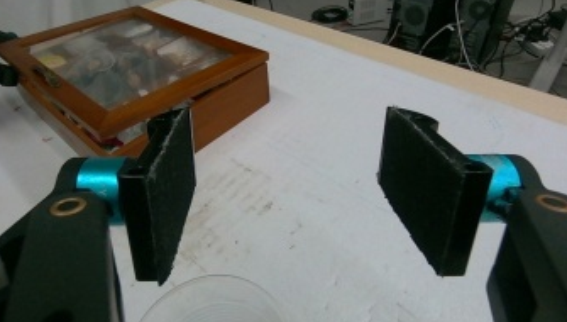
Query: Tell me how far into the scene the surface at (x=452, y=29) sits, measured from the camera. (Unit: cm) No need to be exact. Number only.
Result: 156
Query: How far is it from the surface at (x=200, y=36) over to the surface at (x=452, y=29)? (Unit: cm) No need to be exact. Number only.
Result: 144
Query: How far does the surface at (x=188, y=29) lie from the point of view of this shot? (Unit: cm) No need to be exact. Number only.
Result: 44
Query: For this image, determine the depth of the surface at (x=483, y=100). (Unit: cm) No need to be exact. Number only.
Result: 41
